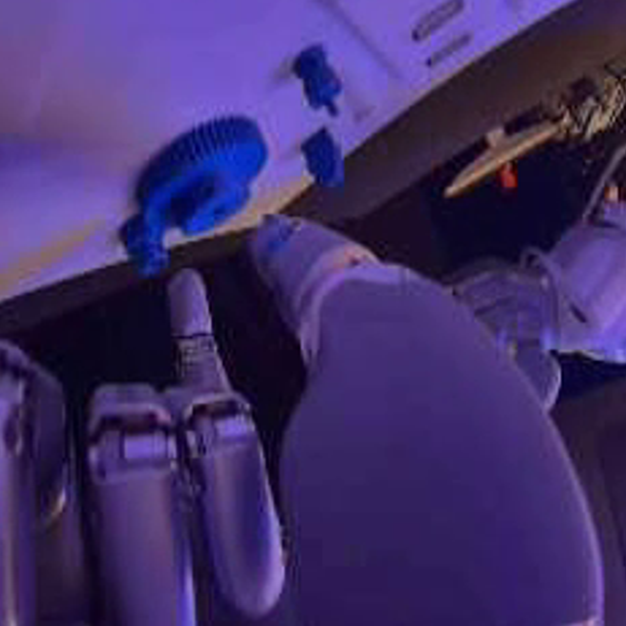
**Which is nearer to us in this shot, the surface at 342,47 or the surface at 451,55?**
The surface at 342,47

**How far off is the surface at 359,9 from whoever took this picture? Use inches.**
4.2 in

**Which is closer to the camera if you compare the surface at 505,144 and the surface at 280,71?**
The surface at 280,71

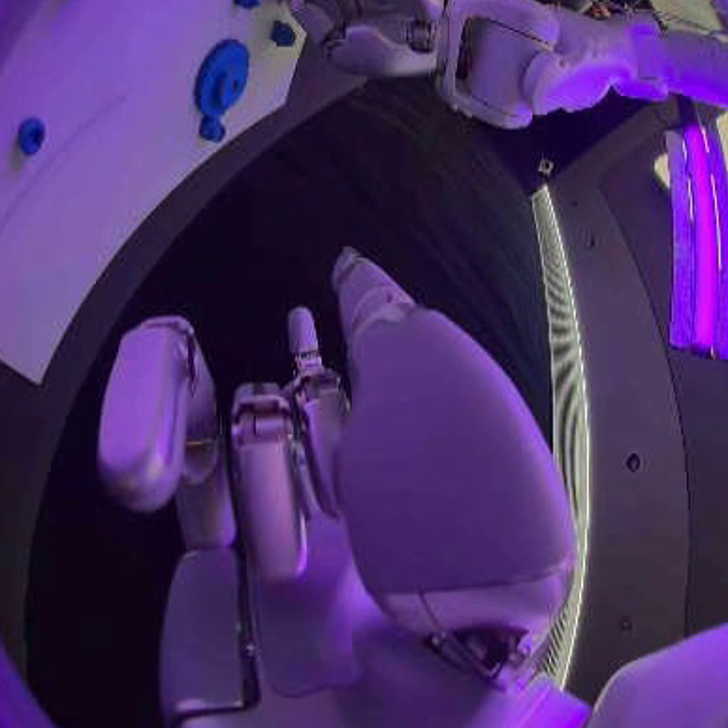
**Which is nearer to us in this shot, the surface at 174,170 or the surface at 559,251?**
The surface at 174,170

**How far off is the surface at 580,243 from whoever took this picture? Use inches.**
60.6 in

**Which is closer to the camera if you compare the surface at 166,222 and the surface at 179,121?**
The surface at 179,121

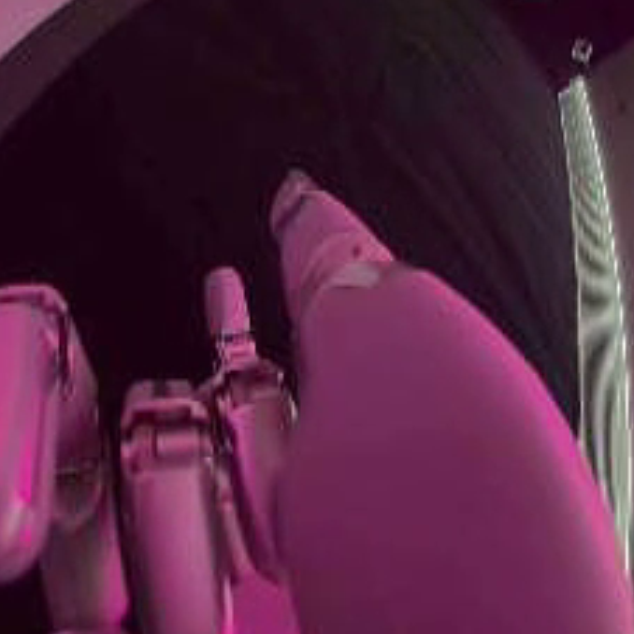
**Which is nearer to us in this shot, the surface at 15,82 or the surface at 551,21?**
The surface at 15,82

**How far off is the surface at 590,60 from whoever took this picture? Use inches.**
83.2 in

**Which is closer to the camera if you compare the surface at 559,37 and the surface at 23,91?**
The surface at 23,91

